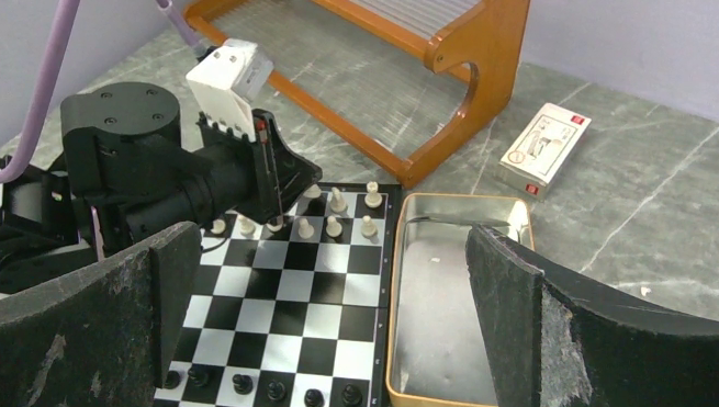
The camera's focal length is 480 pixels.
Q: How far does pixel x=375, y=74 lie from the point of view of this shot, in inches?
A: Roughly 25.6 in from the viewpoint.
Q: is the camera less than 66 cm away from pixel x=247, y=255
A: yes
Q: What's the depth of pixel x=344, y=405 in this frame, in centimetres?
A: Roughly 39.3 cm.
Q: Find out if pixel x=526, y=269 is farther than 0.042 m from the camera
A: yes
